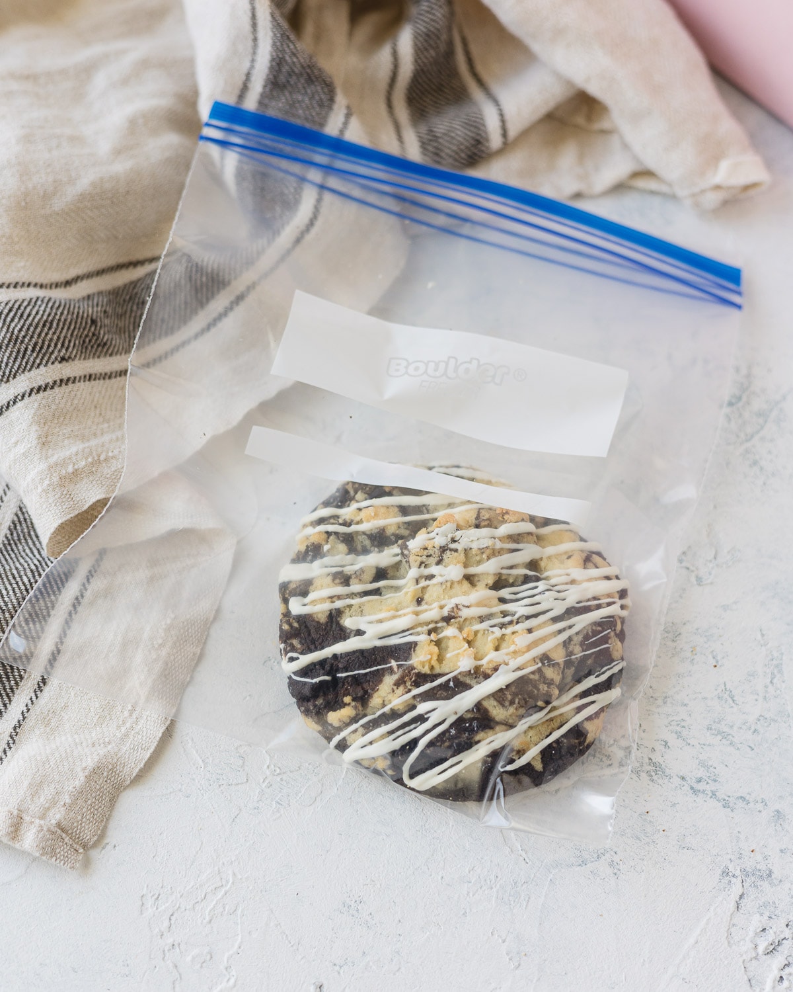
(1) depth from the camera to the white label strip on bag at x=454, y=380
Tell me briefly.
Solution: I'd estimate 15.3 inches.
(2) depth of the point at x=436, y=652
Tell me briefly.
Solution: I'd estimate 13.8 inches.
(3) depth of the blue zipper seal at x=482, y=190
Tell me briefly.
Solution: I'd estimate 16.2 inches.
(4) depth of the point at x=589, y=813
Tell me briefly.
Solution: I'd estimate 14.1 inches.
